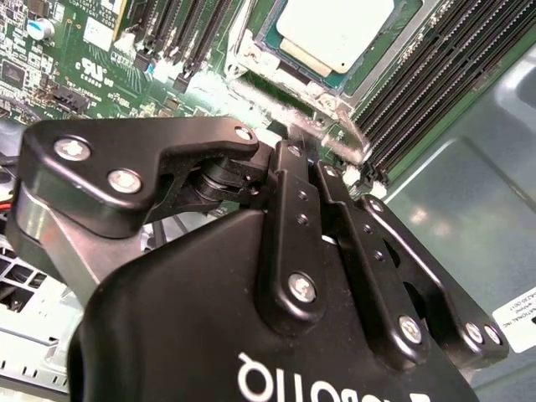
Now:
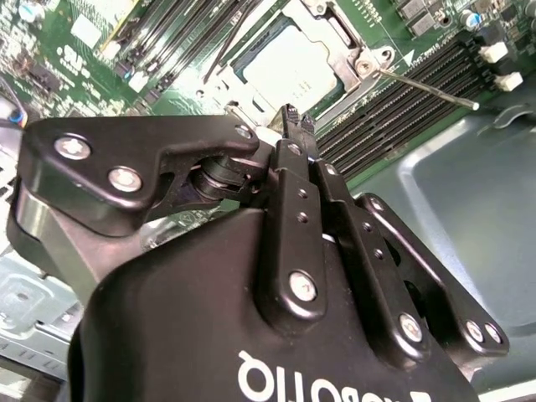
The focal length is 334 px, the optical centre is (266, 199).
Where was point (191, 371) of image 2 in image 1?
on the gripper
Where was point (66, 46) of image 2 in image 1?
[83, 59]
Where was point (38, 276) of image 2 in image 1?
hidden
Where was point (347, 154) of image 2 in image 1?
[421, 97]
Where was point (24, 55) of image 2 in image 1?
[46, 81]
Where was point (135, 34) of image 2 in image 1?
[148, 20]
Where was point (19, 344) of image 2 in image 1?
hidden
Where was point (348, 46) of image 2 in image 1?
out of view
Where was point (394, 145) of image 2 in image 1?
[481, 70]
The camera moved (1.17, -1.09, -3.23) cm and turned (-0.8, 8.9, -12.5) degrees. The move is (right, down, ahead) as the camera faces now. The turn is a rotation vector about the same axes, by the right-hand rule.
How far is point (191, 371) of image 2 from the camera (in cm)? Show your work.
In image 1: it moves with the camera, so can't triangulate
Depth by eye ≈ 5.2 cm
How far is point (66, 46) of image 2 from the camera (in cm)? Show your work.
In image 1: (83, 59)
Lens distortion: small
Corrected for the turn = (83, 59) rotated by (0.8, -8.9, 12.5) degrees = (48, -7)
Parallax in y = -7 − 46 = -53 px
Pixels from centre = -7 − 199 = -206 px
Depth = (focal length × move down − pixels from centre × move ahead) ÷ parallax = (334 × (-1.09) − (-206) × (-3.23)) ÷ (-53) = (-364.06 − 665.38) ÷ (-53) = -1029.44 ÷ (-53) = 19.4 cm
